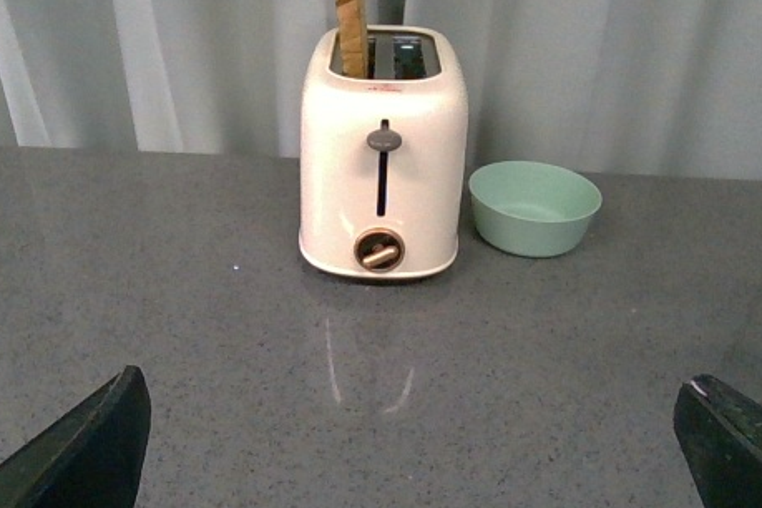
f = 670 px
the toaster span across (meters): 0.123
depth to the toaster (meters): 0.457
